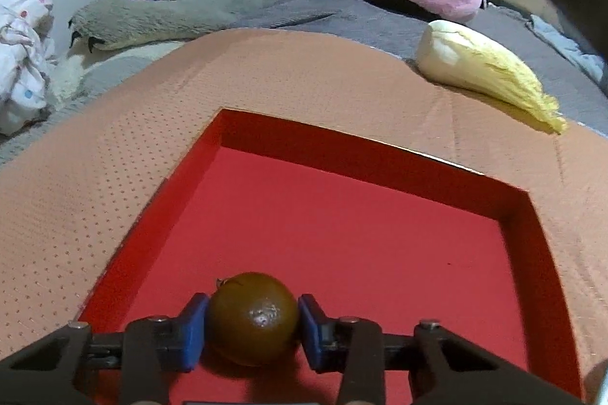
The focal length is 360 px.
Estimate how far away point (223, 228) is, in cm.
21.2
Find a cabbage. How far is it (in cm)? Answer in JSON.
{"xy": [492, 74], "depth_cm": 34.1}
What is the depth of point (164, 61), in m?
0.384
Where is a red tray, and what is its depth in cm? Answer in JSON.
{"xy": [376, 224], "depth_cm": 22.2}
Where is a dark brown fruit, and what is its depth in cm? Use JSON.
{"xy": [253, 318], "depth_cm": 12.6}
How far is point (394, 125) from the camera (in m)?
0.303
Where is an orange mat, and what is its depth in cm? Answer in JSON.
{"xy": [26, 214], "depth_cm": 21.1}
